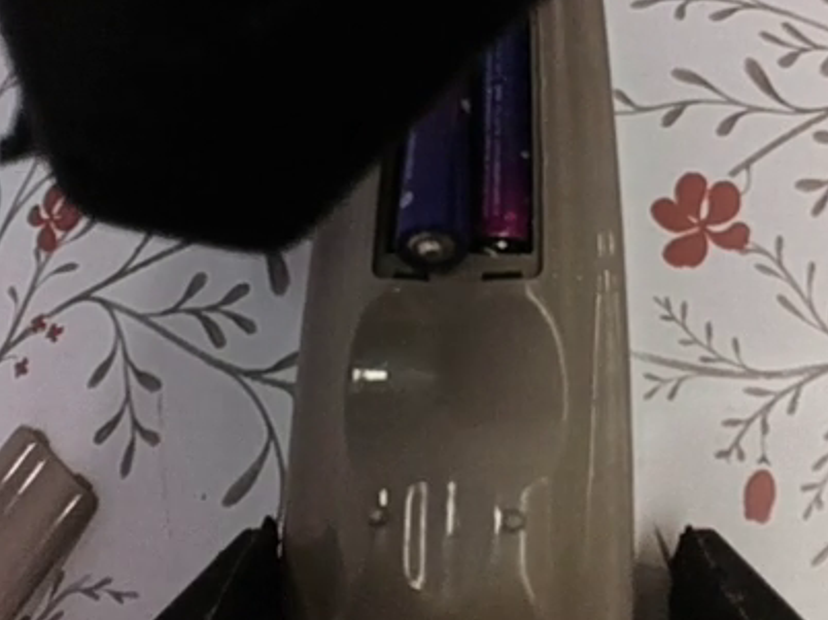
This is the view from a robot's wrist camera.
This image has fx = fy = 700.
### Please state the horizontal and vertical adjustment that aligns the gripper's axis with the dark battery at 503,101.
Right by 0.4 cm, up by 5.6 cm.

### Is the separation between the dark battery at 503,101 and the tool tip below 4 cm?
Nope.

